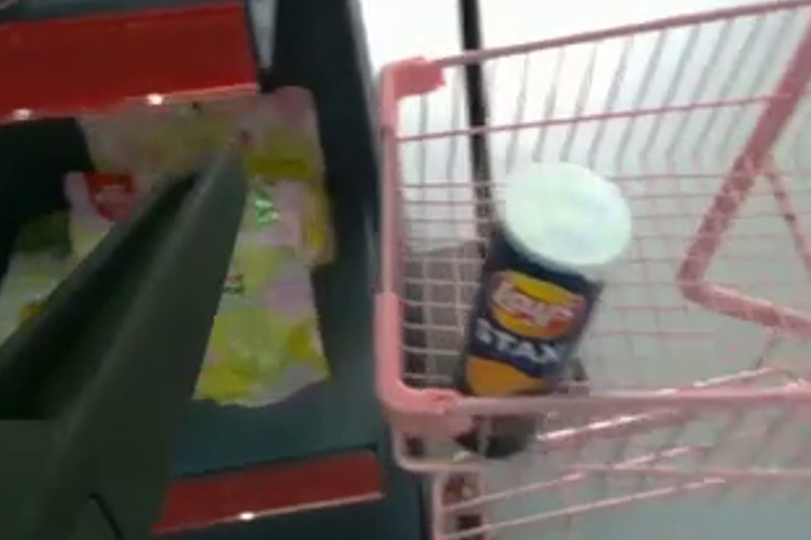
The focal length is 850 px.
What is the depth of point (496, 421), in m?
0.468
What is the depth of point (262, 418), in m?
0.682
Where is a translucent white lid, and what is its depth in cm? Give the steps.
Pixel: (567, 217)
Edge pixels: (501, 217), (629, 217)
Span in the image = 629 − 501 = 128 px
Physical span ≈ 6.4 cm
Distance = focal length × physical span ÷ span in the image = 850 × 6.4 ÷ 128 = 42.5 cm
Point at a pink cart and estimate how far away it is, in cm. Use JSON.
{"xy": [734, 502], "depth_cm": 113.8}
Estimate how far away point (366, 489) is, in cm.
67.1
